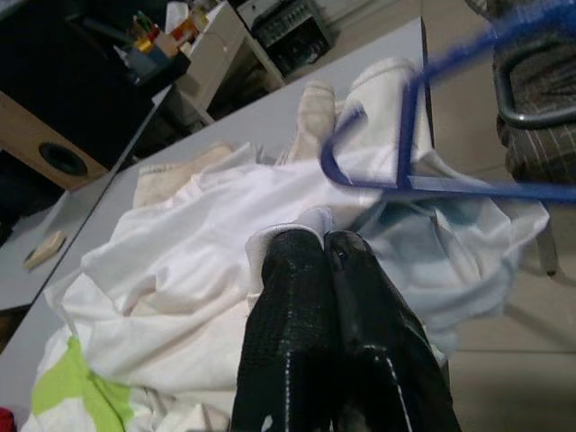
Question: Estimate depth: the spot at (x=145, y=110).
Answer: 98.8cm

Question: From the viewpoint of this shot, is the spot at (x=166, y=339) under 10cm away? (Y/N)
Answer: N

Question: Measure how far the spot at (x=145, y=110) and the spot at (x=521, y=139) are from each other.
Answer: 88.1cm

